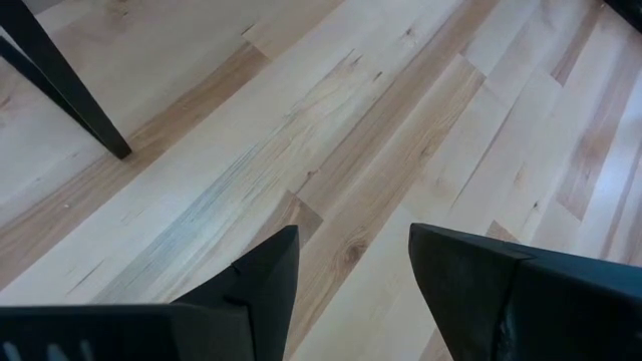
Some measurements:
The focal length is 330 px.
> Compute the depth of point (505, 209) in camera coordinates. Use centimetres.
Approximately 33.0 cm.
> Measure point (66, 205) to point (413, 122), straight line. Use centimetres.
Approximately 30.2 cm.
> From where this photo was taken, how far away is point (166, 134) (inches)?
Approximately 10.2 in.
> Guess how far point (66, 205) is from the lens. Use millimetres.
Approximately 226 mm.
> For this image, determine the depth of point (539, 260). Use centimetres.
Approximately 6.2 cm.
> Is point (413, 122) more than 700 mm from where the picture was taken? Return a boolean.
False
